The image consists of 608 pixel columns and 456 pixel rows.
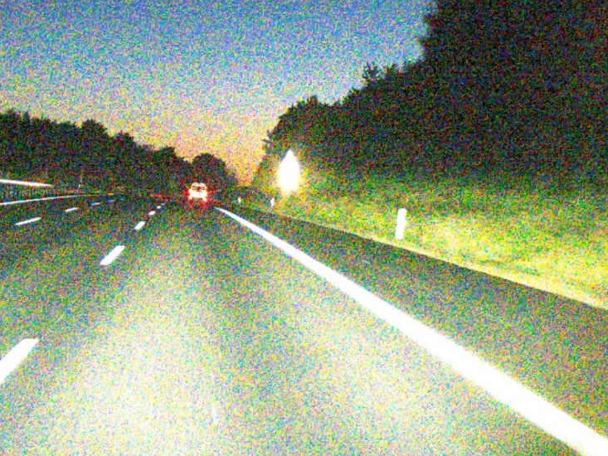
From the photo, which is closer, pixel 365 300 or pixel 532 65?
pixel 365 300

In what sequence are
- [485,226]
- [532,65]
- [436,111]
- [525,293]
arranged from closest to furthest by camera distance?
[525,293], [485,226], [532,65], [436,111]

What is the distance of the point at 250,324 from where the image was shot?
1424 centimetres

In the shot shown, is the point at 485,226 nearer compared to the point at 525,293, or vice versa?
the point at 525,293

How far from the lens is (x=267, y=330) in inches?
542

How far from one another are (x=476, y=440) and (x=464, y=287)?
11.9 m

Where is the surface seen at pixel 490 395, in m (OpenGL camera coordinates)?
(1.37, -1.17, -10.00)

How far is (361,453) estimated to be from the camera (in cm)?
767

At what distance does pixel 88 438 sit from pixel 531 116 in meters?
30.7

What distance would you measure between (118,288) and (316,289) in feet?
9.19

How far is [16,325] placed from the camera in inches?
542

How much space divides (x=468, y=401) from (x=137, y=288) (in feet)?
31.9

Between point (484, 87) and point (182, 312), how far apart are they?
110 ft

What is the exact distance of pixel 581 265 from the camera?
21756 mm

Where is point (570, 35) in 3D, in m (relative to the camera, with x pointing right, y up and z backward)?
(6.78, 4.70, -34.42)

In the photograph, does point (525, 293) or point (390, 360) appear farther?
point (525, 293)

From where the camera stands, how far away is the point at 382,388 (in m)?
10.2

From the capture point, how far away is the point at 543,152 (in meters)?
33.6

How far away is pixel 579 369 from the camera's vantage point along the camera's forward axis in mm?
11213

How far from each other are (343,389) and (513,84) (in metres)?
29.9

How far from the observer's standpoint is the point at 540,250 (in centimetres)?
2453

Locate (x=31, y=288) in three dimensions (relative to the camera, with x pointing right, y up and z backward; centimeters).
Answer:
(-373, -78, -1822)

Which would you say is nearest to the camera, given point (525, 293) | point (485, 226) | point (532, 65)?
point (525, 293)
